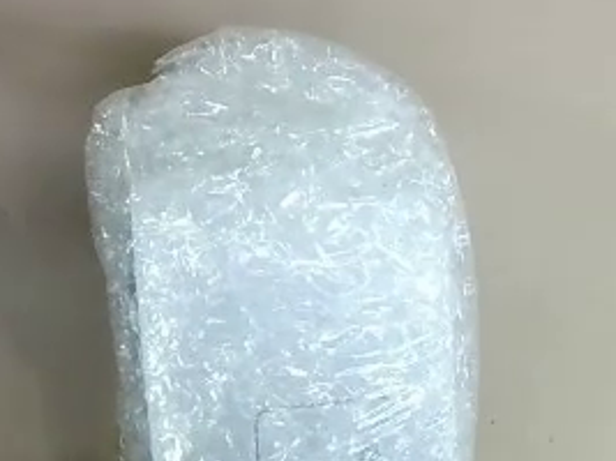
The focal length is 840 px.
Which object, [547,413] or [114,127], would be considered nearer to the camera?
[114,127]

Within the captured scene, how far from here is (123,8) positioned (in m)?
0.180

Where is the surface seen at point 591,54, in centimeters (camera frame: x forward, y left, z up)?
(20.0, -7.2, 4.5)

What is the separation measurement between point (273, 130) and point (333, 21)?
0.275 feet

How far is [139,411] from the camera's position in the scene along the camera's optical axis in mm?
112

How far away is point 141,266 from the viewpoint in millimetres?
109

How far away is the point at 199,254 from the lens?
110 millimetres

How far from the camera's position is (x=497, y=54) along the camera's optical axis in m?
0.196

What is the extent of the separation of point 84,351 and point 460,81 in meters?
0.109

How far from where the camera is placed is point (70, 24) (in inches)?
7.02

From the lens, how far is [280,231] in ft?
0.364

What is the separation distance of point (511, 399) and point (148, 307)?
0.419 ft

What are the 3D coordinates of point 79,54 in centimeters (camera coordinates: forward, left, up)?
(18.0, 5.0, 4.0)

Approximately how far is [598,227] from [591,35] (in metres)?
0.048

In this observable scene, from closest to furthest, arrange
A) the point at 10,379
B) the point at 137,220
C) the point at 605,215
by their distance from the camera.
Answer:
the point at 137,220
the point at 10,379
the point at 605,215

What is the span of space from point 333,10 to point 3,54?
0.248 feet

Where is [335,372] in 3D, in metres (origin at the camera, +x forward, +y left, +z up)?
(0.113, -0.004, -0.019)

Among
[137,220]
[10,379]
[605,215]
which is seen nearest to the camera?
[137,220]

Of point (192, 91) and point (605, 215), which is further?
point (605, 215)

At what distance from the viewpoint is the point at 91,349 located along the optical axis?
0.618 feet

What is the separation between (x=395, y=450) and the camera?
0.116 m

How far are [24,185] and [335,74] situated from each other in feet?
0.310

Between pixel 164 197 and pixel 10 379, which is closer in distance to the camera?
pixel 164 197
